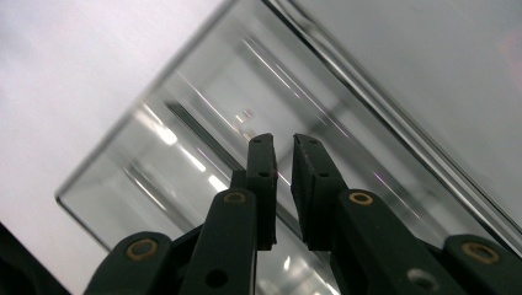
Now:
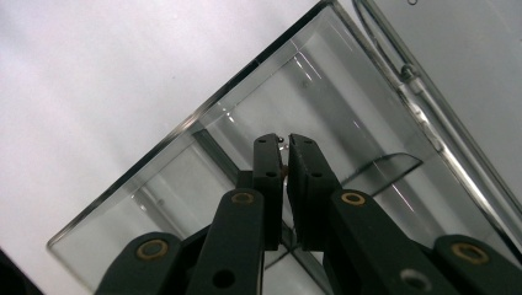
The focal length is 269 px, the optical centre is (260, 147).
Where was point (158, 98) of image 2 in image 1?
[144, 89]
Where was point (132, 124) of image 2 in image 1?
[124, 112]
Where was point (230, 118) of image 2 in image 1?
[201, 96]
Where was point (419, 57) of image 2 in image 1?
[344, 36]
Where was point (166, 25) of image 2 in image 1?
[148, 30]
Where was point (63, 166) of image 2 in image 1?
[68, 154]
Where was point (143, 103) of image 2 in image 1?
[133, 94]
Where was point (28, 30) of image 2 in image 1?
[40, 44]
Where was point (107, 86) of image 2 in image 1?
[103, 83]
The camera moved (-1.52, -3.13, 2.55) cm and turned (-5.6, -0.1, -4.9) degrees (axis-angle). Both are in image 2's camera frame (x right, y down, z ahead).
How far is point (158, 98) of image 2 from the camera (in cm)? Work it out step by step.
In image 1: (144, 89)
Lens distortion: small
Corrected for the turn = (144, 89) rotated by (5.6, 0.1, 4.9) degrees = (148, 51)
Disparity in y = 51 - 98 = -47 px
Pixels from centre = 51 - 147 = -96 px
Depth = (focal length · move down - pixels from centre · move ahead) / disparity = (269 · (-3.13) - (-96) · 2.55) / (-47) = (-841.97 - (-244.8)) / (-47) = -597.17 / (-47) = 12.7 cm
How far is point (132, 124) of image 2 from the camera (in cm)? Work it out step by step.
In image 1: (124, 112)
Lens distortion: small
Corrected for the turn = (124, 112) rotated by (5.6, 0.1, 4.9) degrees = (127, 73)
Disparity in y = 73 - 124 = -51 px
Pixels from centre = 73 - 147 = -74 px
Depth = (focal length · move down - pixels from centre · move ahead) / disparity = (269 · (-3.13) - (-74) · 2.55) / (-51) = (-841.97 - (-188.7)) / (-51) = -653.27 / (-51) = 12.8 cm
